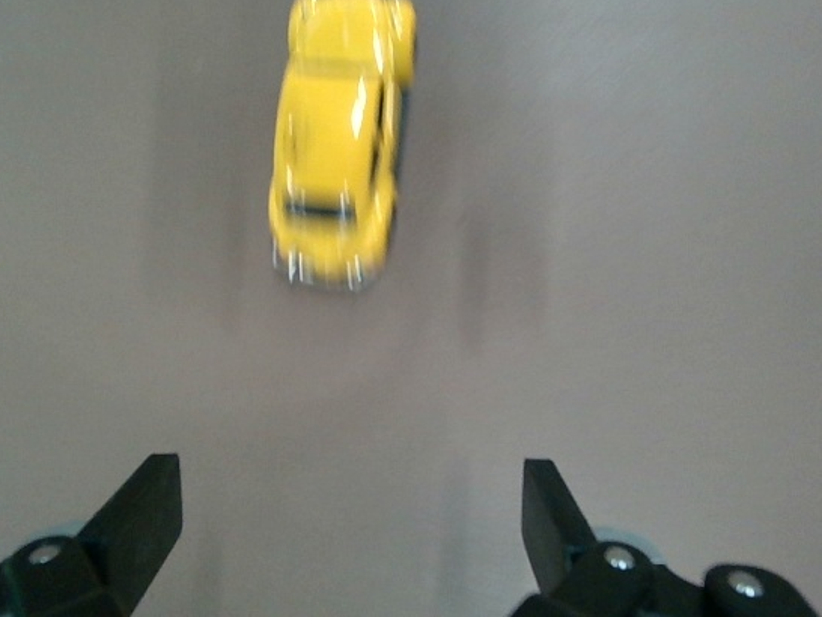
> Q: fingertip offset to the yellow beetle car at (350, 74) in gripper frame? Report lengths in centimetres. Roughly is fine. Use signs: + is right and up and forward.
[0, 12, 5]
